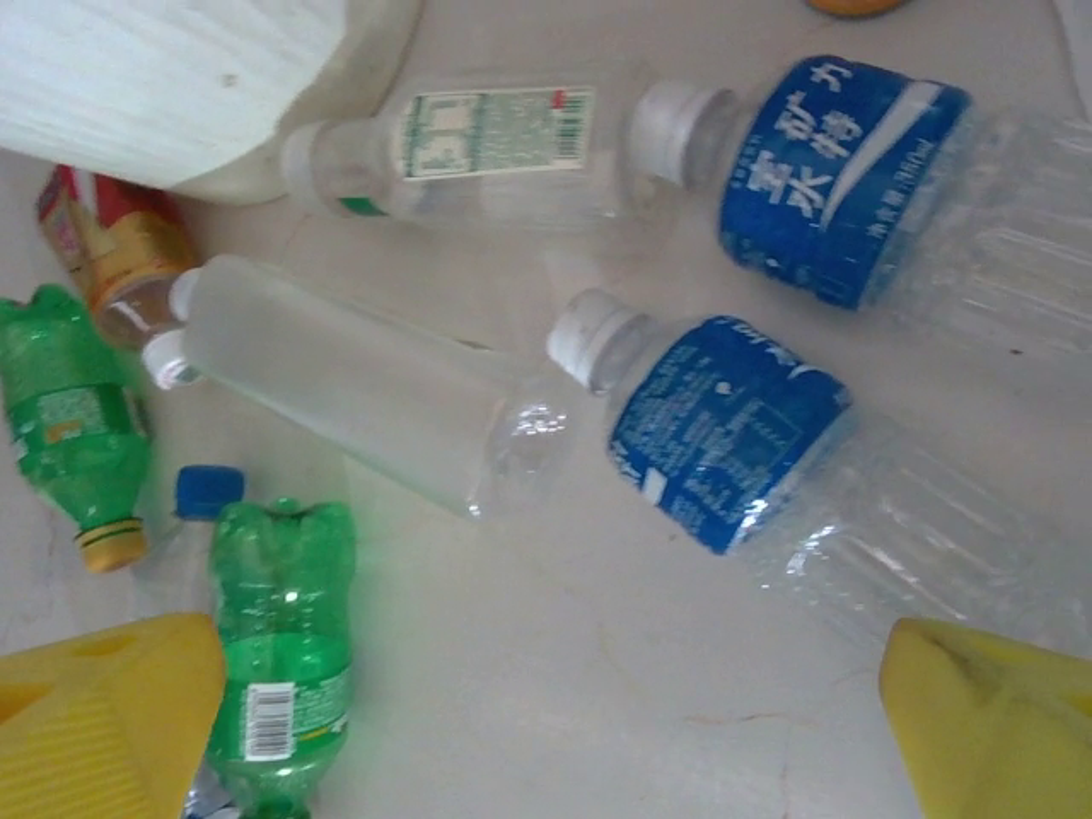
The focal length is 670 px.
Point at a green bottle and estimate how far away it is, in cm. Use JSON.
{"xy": [74, 413], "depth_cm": 35.0}
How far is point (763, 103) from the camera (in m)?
0.18
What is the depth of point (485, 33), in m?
0.30
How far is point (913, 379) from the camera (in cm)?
21.6
